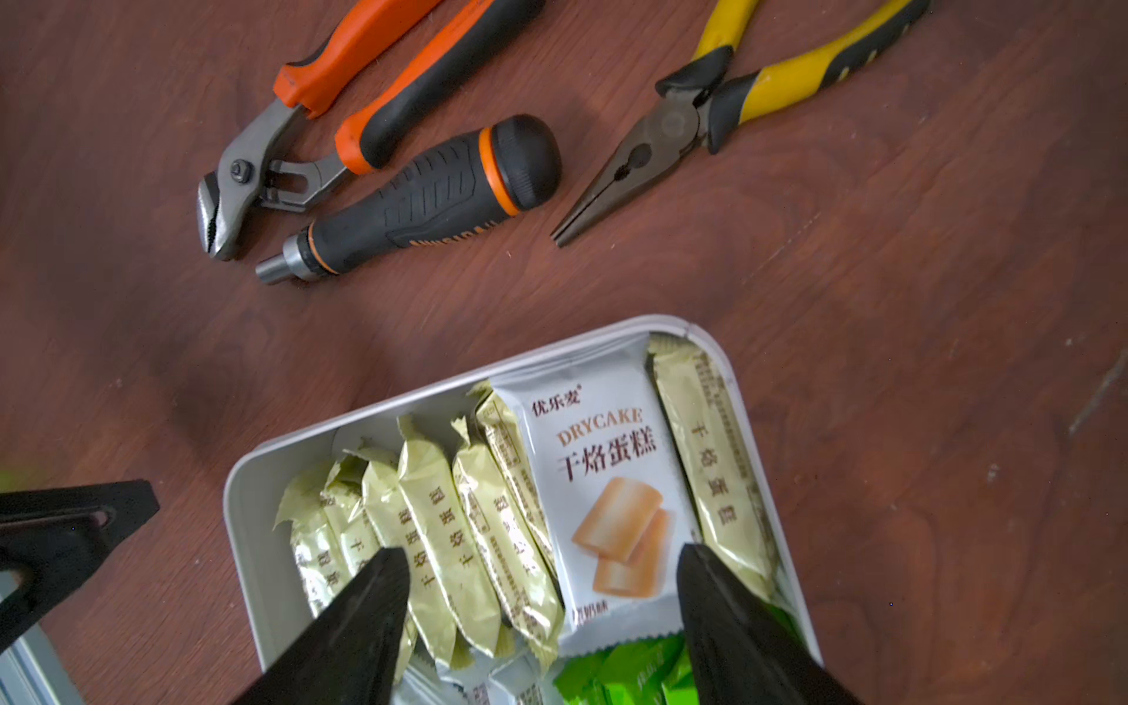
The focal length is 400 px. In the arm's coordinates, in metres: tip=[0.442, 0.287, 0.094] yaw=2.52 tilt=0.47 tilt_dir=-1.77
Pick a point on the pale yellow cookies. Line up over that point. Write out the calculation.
Pale yellow cookies: pixel (445, 520)
Where the gripper would land: (569, 522)
Offset right in the picture ≈ -0.048 m
Offset up in the picture ≈ -0.010 m
Picture right, in the arm's axes = (cos(yaw), sin(yaw)) = (cos(2.52), sin(2.52)) = (-0.813, 0.582)
Picture up, in the arm's axes = (-sin(yaw), cos(yaw)) = (-0.582, -0.813)
Move = offset right * picture right + offset up * picture up = -0.048 * (-0.813, 0.582) + (-0.010) * (-0.582, -0.813) = (0.045, -0.020) m
New position = tip + move = (0.442, 0.287) + (0.045, -0.020) = (0.487, 0.267) m
Distance to move = sqrt(0.045^2 + (-0.020)^2) = 0.049 m
Lined up to begin with (within 0.02 m)? 0.049 >= 0.02, so no
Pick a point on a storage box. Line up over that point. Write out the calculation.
Storage box: pixel (252, 550)
Where the gripper would land: (569, 522)
Offset right in the picture ≈ -0.134 m
Offset up in the picture ≈ -0.031 m
Picture right, in the arm's axes = (cos(yaw), sin(yaw)) = (cos(2.52), sin(2.52)) = (-0.813, 0.582)
Picture up, in the arm's axes = (-sin(yaw), cos(yaw)) = (-0.582, -0.813)
Move = offset right * picture right + offset up * picture up = -0.134 * (-0.813, 0.582) + (-0.031) * (-0.582, -0.813) = (0.127, -0.053) m
New position = tip + move = (0.442, 0.287) + (0.127, -0.053) = (0.569, 0.234) m
Distance to move = sqrt(0.127^2 + (-0.053)^2) = 0.138 m
Lined up to begin with (within 0.02 m)? 0.138 >= 0.02, so no
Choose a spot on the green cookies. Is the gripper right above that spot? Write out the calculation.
Green cookies: pixel (623, 671)
Where the gripper would land: (569, 522)
Offset right in the picture ≈ 0.017 m
Offset up in the picture ≈ -0.049 m
Picture right, in the arm's axes = (cos(yaw), sin(yaw)) = (cos(2.52), sin(2.52)) = (-0.813, 0.582)
Picture up, in the arm's axes = (-sin(yaw), cos(yaw)) = (-0.582, -0.813)
Move = offset right * picture right + offset up * picture up = 0.017 * (-0.813, 0.582) + (-0.049) * (-0.582, -0.813) = (0.015, 0.050) m
New position = tip + move = (0.442, 0.287) + (0.015, 0.050) = (0.457, 0.337) m
Distance to move = sqrt(0.015^2 + 0.050^2) = 0.052 m
Lined up (within 0.02 m)? 0.052 >= 0.02, so no
